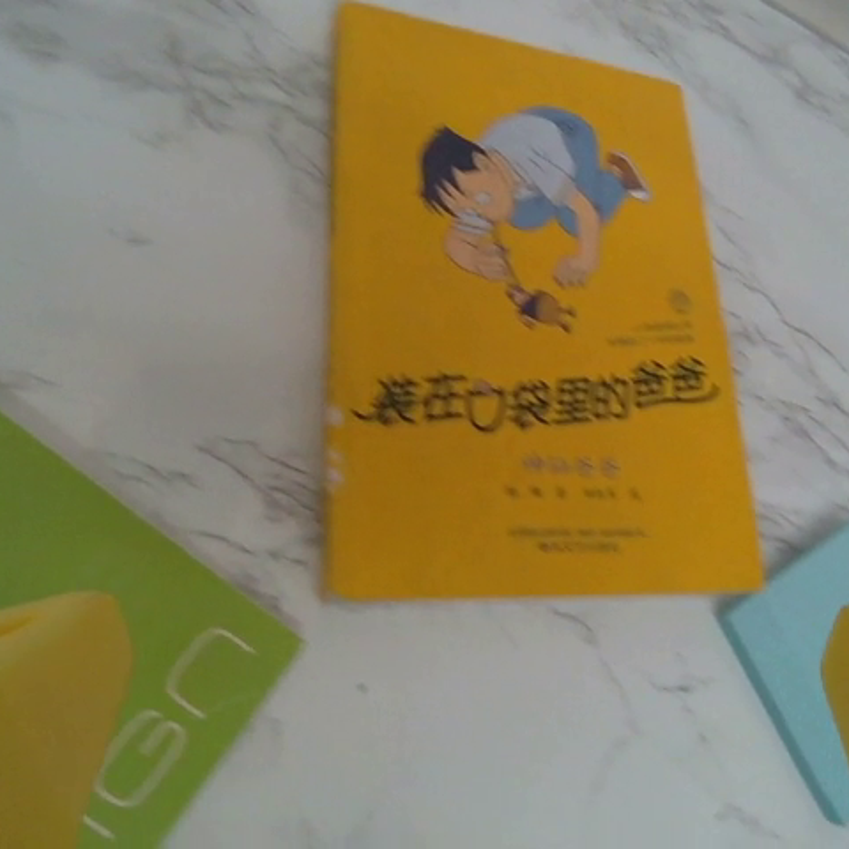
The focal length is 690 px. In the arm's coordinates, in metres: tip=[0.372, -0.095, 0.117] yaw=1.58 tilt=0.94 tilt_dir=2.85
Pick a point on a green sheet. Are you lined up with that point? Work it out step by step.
Green sheet: pixel (13, 529)
Going straight down, the gripper lands at: (329, 661)
Error right in the image ~ -0.081 m
Error up in the image ~ 0.027 m
Image right, in the arm's axes = (cos(yaw), sin(yaw)) = (cos(1.58), sin(1.58)) = (-0.009, 1.000)
Image up, in the arm's axes = (-sin(yaw), cos(yaw)) = (-1.000, -0.009)
Move = error right * image right + error up * image up = -0.081 * (-0.009, 1.000) + 0.027 * (-1.000, -0.009) = (-0.026, -0.081) m
Goal = tip + move = (0.372, -0.095) + (-0.026, -0.081) = (0.346, -0.176) m
Distance to move = sqrt((-0.026)**2 + (-0.081)**2) = 0.085 m
Lined up (within 0.02 m)? 0.085 >= 0.02, so no
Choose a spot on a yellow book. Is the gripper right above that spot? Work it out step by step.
Yellow book: pixel (517, 319)
Going straight down, the gripper lands at: (329, 661)
Error right in the image ~ 0.049 m
Error up in the image ~ 0.108 m
Image right, in the arm's axes = (cos(yaw), sin(yaw)) = (cos(1.58), sin(1.58)) = (-0.009, 1.000)
Image up, in the arm's axes = (-sin(yaw), cos(yaw)) = (-1.000, -0.009)
Move = error right * image right + error up * image up = 0.049 * (-0.009, 1.000) + 0.108 * (-1.000, -0.009) = (-0.108, 0.048) m
Goal = tip + move = (0.372, -0.095) + (-0.108, 0.048) = (0.264, -0.047) m
Distance to move = sqrt((-0.108)**2 + 0.048**2) = 0.118 m
Lined up (within 0.02 m)? 0.118 >= 0.02, so no
